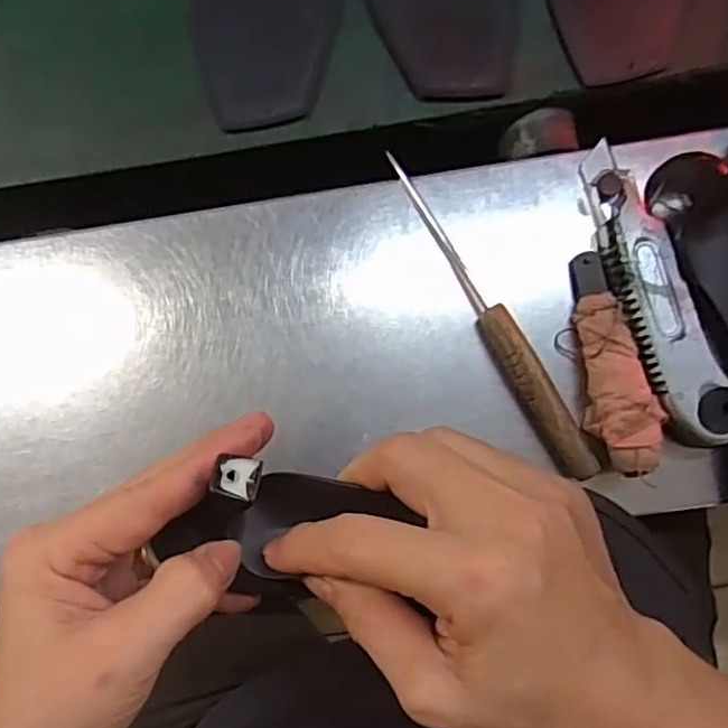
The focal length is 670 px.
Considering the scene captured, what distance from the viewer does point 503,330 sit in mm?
361

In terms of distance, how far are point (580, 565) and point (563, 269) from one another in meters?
0.21

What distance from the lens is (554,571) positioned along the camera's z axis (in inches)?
7.77

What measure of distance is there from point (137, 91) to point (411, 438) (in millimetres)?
296

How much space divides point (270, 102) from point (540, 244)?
0.563 ft

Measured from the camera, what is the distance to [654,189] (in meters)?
0.39

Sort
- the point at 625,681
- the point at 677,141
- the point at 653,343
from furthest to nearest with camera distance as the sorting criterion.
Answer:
1. the point at 677,141
2. the point at 653,343
3. the point at 625,681

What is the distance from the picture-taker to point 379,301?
1.225ft

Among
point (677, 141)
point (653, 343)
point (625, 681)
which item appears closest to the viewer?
point (625, 681)

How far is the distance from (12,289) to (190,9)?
19.2cm

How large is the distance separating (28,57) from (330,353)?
0.833ft

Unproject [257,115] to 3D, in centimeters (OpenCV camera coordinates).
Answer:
(-6.3, -13.8, 40.4)

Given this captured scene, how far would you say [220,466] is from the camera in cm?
22.3

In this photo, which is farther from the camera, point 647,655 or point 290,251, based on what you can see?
point 290,251

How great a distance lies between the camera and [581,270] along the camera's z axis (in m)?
0.39

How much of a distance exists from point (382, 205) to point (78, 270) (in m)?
0.17

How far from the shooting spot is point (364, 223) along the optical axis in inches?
15.04

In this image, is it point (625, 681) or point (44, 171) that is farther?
point (44, 171)

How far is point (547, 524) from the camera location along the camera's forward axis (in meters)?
0.20

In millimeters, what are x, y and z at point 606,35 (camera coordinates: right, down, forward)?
(132, -179, 427)

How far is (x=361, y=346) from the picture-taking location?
37.0cm

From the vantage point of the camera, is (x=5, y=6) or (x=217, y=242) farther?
(x=5, y=6)

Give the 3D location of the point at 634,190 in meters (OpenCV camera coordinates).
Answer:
(0.135, -0.085, 0.380)
